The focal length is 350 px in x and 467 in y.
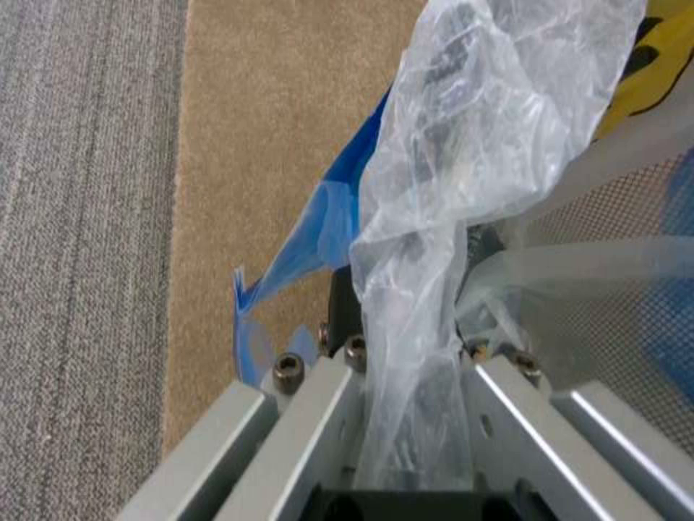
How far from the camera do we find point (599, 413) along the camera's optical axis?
73mm

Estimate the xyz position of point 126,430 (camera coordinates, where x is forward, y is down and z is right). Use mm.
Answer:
(338, 122, -214)

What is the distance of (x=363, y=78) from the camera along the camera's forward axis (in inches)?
20.21

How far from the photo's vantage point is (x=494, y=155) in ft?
0.327

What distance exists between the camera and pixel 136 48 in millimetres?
472

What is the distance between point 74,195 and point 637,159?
511mm

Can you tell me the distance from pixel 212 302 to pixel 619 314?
13.95 inches

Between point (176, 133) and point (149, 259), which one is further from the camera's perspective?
point (176, 133)

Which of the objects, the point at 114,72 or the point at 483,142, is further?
the point at 114,72

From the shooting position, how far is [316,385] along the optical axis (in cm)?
8.4

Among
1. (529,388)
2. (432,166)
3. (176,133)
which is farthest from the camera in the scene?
(176,133)

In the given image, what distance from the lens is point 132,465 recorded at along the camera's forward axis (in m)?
0.330

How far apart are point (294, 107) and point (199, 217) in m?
0.171

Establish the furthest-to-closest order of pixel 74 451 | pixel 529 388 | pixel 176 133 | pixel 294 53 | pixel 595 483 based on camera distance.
1. pixel 294 53
2. pixel 176 133
3. pixel 74 451
4. pixel 529 388
5. pixel 595 483

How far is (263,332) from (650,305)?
12.58 inches

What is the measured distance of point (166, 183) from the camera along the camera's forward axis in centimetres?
42.1

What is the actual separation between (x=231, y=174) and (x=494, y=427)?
40.9 centimetres

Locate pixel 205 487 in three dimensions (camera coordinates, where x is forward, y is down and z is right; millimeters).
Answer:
(63, 30, -25)

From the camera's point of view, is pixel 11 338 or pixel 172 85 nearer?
pixel 11 338

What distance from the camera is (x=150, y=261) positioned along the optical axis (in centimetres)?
38.9

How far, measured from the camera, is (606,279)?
207mm

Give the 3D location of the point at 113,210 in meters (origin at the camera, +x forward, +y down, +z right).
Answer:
(0.399, -0.044, -0.268)

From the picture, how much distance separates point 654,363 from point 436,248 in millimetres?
169
